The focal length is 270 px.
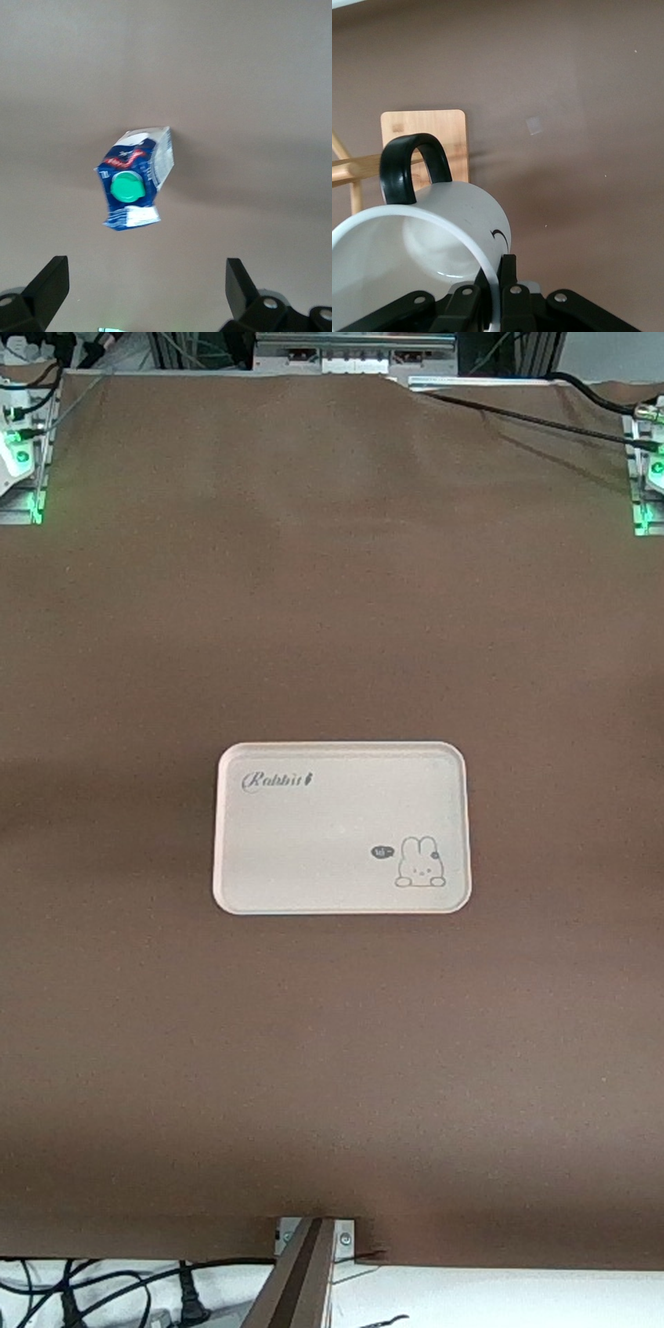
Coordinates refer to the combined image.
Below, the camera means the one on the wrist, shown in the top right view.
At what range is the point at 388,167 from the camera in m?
0.125

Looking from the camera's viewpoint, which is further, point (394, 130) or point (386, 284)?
point (394, 130)

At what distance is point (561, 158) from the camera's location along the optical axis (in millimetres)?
489

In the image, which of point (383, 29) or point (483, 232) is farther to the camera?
point (383, 29)

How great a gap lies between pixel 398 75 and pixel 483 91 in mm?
160

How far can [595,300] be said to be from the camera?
20.41 inches

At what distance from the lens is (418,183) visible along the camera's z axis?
1.731ft

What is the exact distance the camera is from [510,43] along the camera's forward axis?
47.3 centimetres

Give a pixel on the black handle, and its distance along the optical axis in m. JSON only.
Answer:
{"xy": [407, 166], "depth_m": 0.126}

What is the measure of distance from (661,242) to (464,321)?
51.9 cm

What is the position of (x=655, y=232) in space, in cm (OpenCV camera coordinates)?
(29.8, 12.5, 48.4)

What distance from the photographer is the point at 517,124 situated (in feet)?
1.611

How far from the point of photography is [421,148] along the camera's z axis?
0.157m

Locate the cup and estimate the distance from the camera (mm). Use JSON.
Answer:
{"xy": [411, 263], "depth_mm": 185}

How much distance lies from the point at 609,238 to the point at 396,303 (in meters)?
0.471

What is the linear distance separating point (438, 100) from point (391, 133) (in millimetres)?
108

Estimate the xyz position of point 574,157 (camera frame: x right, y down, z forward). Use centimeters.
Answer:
(14.2, -1.6, 48.5)

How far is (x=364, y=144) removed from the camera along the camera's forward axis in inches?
21.10

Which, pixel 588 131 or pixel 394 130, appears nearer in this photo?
pixel 588 131
